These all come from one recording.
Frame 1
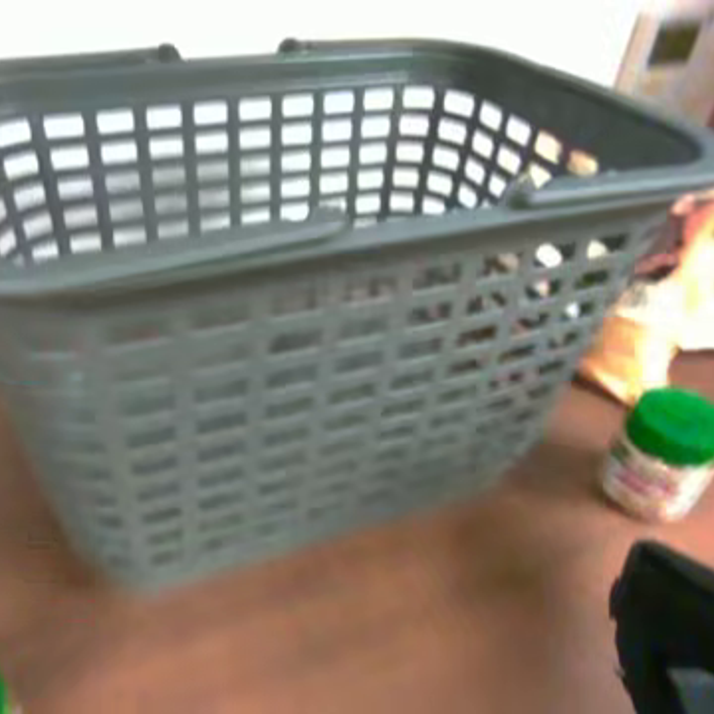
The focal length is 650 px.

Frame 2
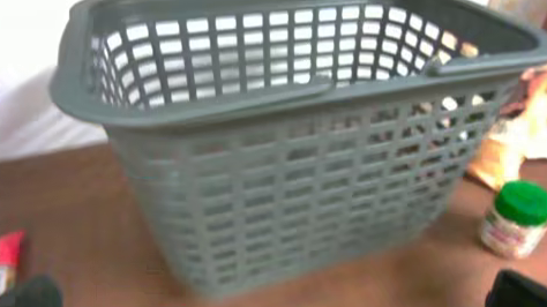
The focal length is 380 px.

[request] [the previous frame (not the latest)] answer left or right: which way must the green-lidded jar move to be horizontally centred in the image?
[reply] left
